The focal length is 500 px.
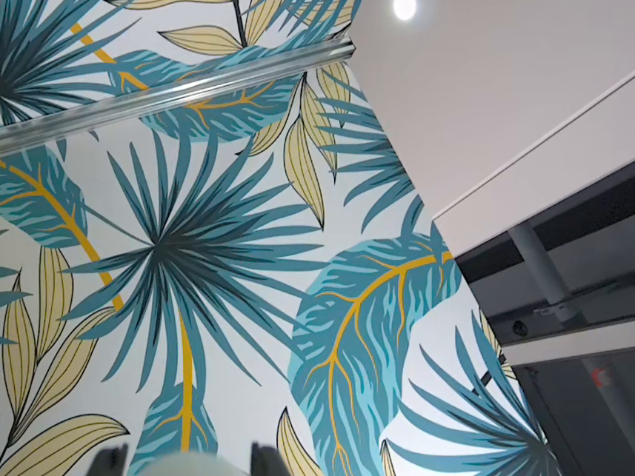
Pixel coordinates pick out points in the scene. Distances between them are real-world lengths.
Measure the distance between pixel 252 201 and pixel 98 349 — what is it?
348 mm

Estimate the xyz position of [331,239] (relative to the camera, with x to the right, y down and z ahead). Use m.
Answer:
(0.016, 0.000, 0.906)

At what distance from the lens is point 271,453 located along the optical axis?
0.100 m

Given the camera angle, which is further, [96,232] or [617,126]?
[617,126]

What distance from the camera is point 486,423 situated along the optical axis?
0.890 metres

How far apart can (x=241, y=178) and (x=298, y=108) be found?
187 mm

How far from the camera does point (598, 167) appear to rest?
2096mm

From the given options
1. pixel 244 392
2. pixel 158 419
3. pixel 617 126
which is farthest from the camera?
pixel 617 126

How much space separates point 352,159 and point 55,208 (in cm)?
54.6

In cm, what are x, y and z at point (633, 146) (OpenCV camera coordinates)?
(99.9, -29.8, 196.0)

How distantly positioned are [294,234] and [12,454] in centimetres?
54.4

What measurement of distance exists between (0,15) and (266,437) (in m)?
0.680

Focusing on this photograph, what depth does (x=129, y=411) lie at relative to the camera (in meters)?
0.725

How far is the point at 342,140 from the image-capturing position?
3.203 feet

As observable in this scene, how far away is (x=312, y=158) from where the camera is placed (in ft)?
3.101

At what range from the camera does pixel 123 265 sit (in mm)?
780

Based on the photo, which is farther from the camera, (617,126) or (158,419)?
(617,126)

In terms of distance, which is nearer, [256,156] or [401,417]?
[401,417]

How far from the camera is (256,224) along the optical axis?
2.863 feet

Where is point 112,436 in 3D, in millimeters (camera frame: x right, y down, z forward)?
(-301, 275, 710)

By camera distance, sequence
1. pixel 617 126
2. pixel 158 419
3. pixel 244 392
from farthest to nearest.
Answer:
pixel 617 126 → pixel 244 392 → pixel 158 419

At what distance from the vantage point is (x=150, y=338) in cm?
76.3

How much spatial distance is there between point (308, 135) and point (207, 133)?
7.61 inches
